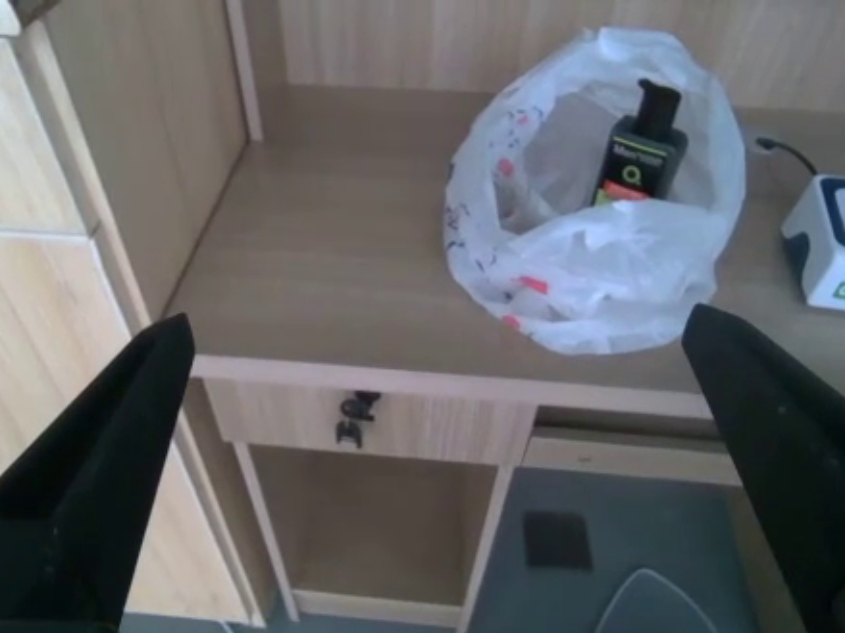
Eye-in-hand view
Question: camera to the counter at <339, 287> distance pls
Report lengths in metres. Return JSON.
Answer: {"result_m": 0.554}

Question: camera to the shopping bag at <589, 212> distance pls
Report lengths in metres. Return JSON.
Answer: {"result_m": 0.406}

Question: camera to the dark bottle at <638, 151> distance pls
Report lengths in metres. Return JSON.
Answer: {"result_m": 0.548}

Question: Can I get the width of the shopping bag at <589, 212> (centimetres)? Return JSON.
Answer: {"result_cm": 25.9}

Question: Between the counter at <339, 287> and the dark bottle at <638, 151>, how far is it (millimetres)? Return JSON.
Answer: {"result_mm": 285}

